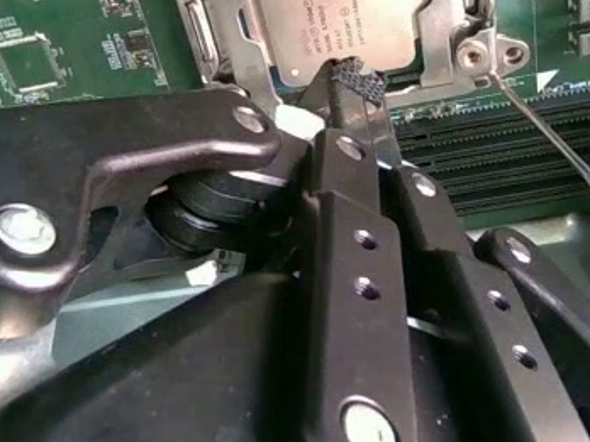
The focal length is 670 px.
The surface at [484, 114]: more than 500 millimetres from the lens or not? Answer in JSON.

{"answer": false}

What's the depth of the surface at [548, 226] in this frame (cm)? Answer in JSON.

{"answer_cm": 22.8}

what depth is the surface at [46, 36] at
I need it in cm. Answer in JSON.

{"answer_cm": 18.8}

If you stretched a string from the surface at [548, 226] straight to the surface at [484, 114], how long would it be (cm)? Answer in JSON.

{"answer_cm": 5.2}

